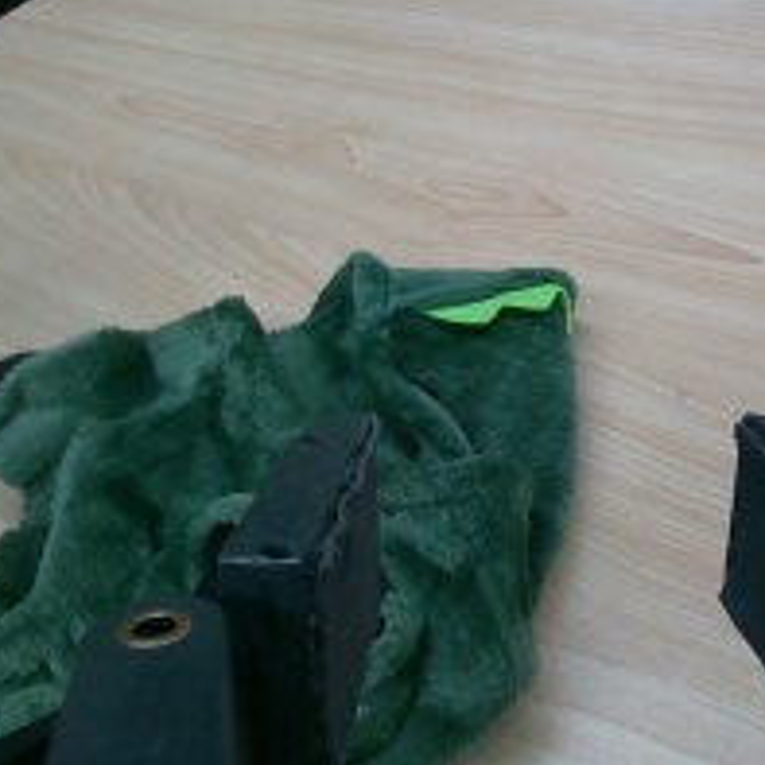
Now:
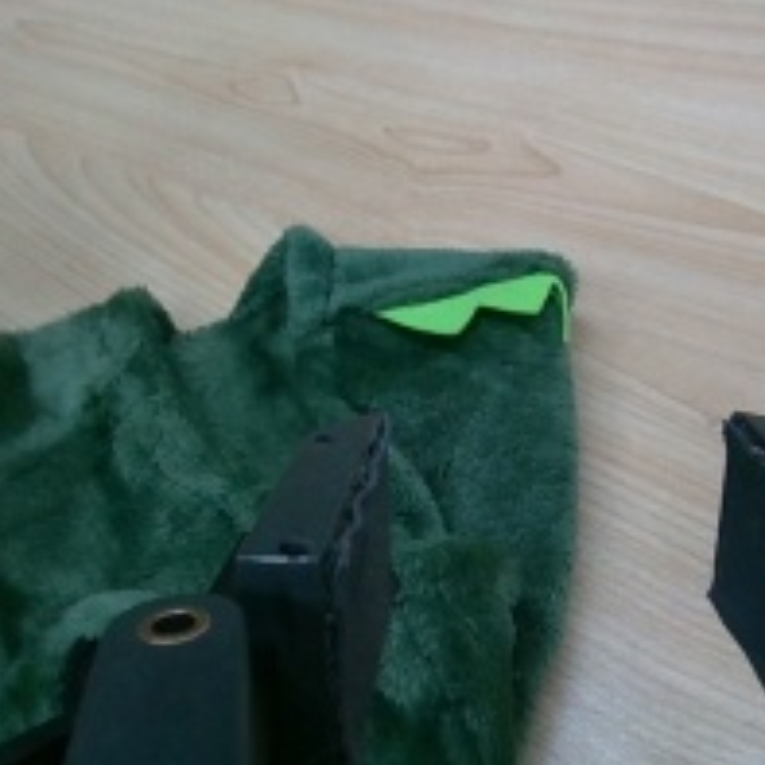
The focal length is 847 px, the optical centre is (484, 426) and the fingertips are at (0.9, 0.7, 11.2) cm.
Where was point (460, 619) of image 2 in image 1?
[491, 506]
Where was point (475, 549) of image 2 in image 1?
[501, 465]
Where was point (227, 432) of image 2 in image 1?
[309, 402]
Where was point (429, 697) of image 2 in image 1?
[468, 559]
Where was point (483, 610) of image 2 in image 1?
[507, 502]
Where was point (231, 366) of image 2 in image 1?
[309, 356]
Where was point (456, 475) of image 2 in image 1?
[485, 426]
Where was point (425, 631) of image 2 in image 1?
[465, 516]
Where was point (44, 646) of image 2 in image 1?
[181, 541]
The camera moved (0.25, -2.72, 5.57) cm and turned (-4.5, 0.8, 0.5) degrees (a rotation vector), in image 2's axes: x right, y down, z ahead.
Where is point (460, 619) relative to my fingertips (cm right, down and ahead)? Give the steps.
Match in image 1: (491, 506)
Lens distortion: small
Corrected for the turn = (491, 506) rotated by (4.5, -0.8, -0.5) degrees = (480, 439)
Parallax in y = 439 − 619 = -180 px
Pixels from centre = 439 − 426 = 13 px
Depth = (focal length × move down − pixels from centre × move ahead) / parallax = (847 × (-2.72) − 13 × 5.57) / (-180) = (-2303.84 − 72.41) / (-180) = -2376.25 / (-180) = 13.2 cm
Right of the camera = (x − centre x) × depth / focal length = (460 − 484) × 13.2 / 847 = -0.4 cm
Down from the camera = (y − centre y) × depth / focal length = (619 − 426) × 13.2 / 847 = 3.0 cm
Offset = (right, down, depth) − fingertips = (-0.4, 3.0, 13.2) − (0.9, 0.7, 11.2) = (-1.3, 2.3, 2.0) cm
Between the fingers? no
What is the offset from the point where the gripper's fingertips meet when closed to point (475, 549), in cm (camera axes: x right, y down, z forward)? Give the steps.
Match in image 1: (501, 465)
Lens distortion: small
Corrected for the turn = (501, 465) rotated by (4.5, -0.8, -0.5) degrees = (489, 398)
Parallax in y = 398 − 549 = -151 px
Pixels from centre = 398 − 426 = -28 px
Depth = (focal length × move down − pixels from centre × move ahead) / parallax = (847 × (-2.72) − (-28) × 5.57) / (-151) = (-2303.84 − (-155.96)) / (-151) = -2147.88 / (-151) = 14.2 cm
Right of the camera = (x − centre x) × depth / focal length = (475 − 484) × 14.2 / 847 = -0.2 cm
Down from the camera = (y − centre y) × depth / focal length = (549 − 426) × 14.2 / 847 = 2.1 cm
Offset = (right, down, depth) − fingertips = (-0.2, 2.1, 14.2) − (0.9, 0.7, 11.2) = (-1.1, 1.4, 3.0) cm
Between the fingers? no
